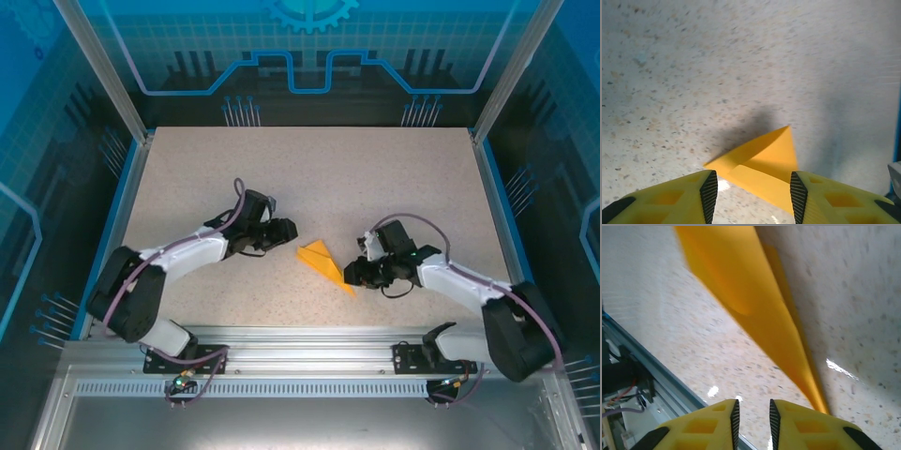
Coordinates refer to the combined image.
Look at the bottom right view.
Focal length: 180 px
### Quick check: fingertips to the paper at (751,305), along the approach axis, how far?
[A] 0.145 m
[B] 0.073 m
B

